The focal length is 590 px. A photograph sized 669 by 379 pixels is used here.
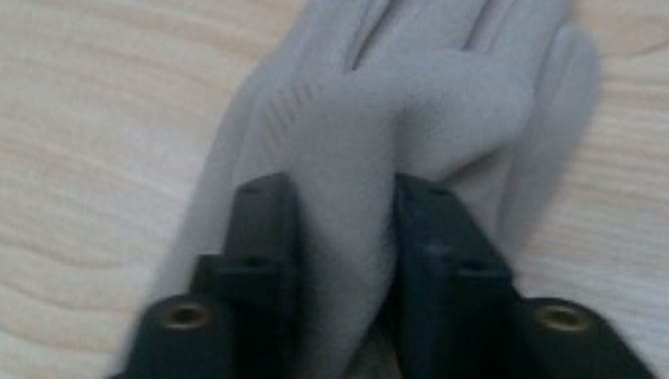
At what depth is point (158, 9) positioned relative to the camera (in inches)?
6.65

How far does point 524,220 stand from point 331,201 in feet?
0.120

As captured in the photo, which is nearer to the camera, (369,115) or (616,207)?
(369,115)

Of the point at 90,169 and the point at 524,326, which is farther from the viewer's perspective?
the point at 90,169

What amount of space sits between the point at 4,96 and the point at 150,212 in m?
0.063

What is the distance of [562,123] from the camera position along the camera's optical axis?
0.401ft

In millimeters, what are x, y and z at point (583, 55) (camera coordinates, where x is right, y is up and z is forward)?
(54, 29, 134)

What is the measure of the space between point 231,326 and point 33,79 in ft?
0.412

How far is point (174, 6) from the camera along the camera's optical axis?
0.554 feet

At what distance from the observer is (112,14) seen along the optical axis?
0.555 ft

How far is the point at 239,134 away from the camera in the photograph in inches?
4.97

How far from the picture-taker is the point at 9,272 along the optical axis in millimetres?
130

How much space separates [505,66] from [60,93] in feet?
0.375

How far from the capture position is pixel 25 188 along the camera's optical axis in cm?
14.1

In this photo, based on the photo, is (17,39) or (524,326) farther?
(17,39)

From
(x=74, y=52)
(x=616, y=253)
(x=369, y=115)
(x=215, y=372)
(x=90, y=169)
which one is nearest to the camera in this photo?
(x=215, y=372)

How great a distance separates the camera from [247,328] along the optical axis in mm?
74

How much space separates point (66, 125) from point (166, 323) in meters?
0.102

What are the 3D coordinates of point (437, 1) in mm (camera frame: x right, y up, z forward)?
(23, 42, 136)

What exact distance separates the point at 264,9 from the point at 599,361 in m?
0.131

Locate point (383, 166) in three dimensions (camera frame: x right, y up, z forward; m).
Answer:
(0.008, 0.004, 0.099)

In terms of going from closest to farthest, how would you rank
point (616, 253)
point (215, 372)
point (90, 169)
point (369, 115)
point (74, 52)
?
point (215, 372) < point (369, 115) < point (616, 253) < point (90, 169) < point (74, 52)

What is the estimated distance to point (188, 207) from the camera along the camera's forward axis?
13.1cm
